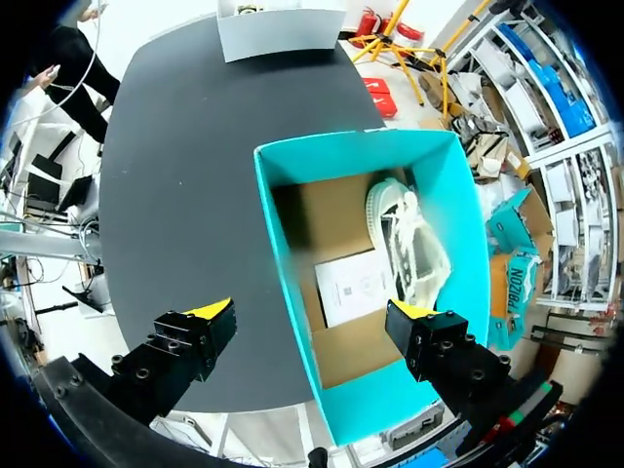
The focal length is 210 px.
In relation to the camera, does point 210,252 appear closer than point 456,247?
No

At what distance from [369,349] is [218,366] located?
0.286 meters

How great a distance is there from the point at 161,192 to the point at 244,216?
0.586 feet

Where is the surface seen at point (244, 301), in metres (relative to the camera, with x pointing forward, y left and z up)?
(0.316, 0.114, -0.116)

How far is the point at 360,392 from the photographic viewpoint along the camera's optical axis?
0.280 meters

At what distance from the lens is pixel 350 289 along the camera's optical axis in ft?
1.123

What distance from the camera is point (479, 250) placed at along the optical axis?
23.0 centimetres

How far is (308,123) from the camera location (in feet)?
1.191

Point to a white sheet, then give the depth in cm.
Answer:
(355, 289), 34.3 cm

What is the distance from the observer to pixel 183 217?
1.019 ft

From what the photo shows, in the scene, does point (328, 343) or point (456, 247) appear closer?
point (456, 247)

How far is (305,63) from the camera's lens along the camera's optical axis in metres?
0.378

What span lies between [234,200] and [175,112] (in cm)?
26.8

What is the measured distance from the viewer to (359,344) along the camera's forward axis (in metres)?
0.334

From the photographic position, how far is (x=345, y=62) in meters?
0.396

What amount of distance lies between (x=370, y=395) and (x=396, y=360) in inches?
4.13

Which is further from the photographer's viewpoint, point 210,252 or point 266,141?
point 266,141

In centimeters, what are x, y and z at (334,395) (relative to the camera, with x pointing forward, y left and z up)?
(28.9, -4.0, -30.1)
